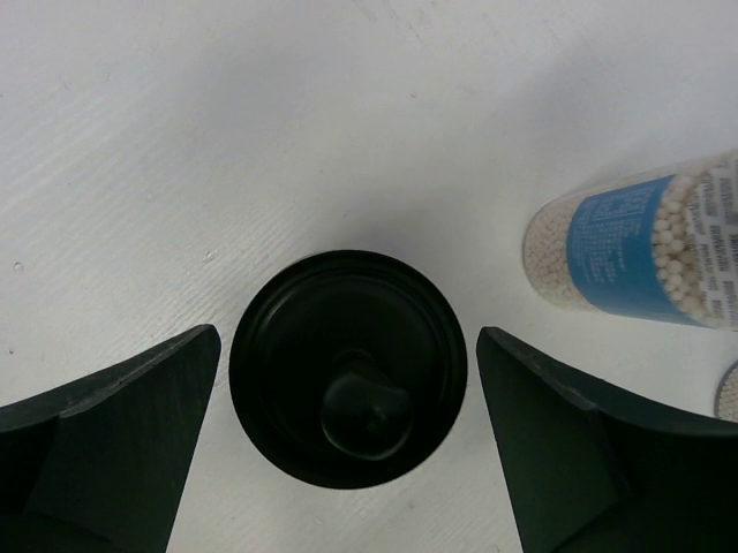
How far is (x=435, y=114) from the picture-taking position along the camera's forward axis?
0.727 feet

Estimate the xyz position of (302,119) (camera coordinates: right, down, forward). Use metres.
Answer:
(-0.029, -0.079, 0.214)

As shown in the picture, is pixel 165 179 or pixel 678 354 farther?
pixel 678 354

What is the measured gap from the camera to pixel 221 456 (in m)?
0.213

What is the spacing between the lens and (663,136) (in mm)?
236

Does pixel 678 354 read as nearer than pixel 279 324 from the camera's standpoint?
No

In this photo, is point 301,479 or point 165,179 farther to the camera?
point 165,179

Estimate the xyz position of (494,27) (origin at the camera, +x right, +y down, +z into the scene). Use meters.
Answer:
(0.065, -0.129, 0.224)

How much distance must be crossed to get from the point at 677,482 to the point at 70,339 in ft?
0.750

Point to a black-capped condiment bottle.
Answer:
[348, 366]

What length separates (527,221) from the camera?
228 millimetres

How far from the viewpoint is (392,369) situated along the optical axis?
110 mm

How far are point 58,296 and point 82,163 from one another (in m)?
0.062

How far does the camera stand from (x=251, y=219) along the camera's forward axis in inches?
8.37

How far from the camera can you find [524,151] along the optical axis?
0.227 meters

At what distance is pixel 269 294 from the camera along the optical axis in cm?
11.1

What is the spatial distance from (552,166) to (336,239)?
0.117 metres

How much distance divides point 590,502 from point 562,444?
0.012 m
